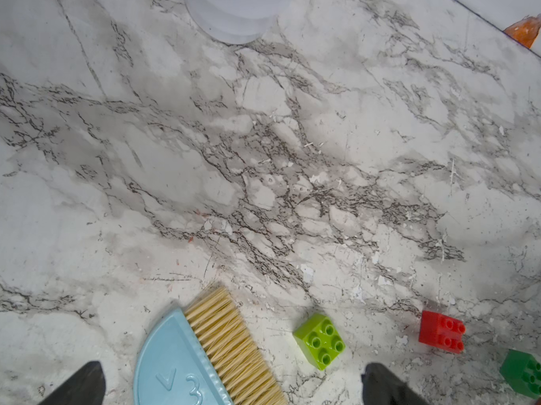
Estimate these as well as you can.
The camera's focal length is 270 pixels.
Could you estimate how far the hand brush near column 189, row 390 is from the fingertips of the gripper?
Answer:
Approximately 14.6 cm
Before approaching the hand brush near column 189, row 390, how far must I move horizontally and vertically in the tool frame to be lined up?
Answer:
3.4 cm to the left, then 12.2 cm down
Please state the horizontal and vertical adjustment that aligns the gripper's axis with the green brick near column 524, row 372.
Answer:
32.0 cm to the right, then 17.8 cm down
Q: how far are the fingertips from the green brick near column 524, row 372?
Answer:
Approximately 38.7 cm
